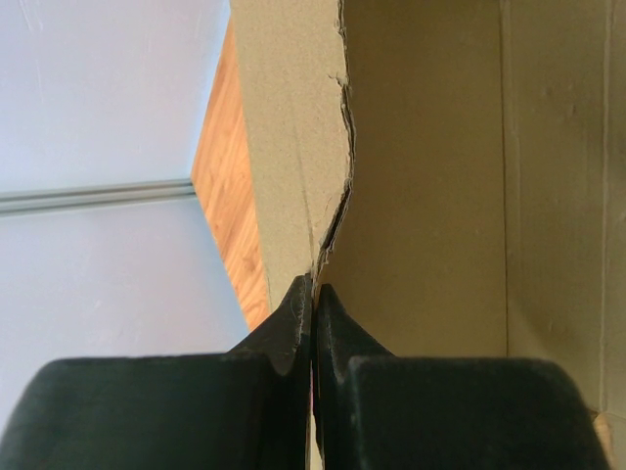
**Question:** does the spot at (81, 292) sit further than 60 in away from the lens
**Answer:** no

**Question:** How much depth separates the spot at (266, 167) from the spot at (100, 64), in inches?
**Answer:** The difference in camera distance, the spot at (100, 64) minus the spot at (266, 167), is 15.4 in.

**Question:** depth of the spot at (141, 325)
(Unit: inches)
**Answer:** Relative to the camera, the spot at (141, 325) sits at a depth of 25.6 in.

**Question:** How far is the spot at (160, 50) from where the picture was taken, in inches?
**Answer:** The distance from the camera to the spot at (160, 50) is 22.0 in.

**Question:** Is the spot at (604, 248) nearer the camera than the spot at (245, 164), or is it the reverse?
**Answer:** In the depth comparison of the spot at (604, 248) and the spot at (245, 164), the closer one is the spot at (604, 248).

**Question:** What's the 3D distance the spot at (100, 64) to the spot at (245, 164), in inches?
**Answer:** The real-world distance between the spot at (100, 64) and the spot at (245, 164) is approximately 9.7 in.

